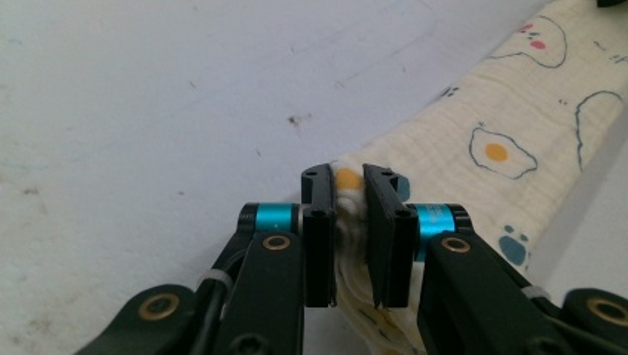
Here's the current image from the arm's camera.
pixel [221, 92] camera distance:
0.173 m
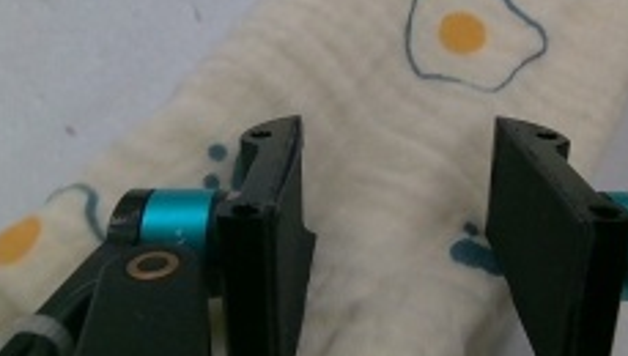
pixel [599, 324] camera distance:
0.071 m
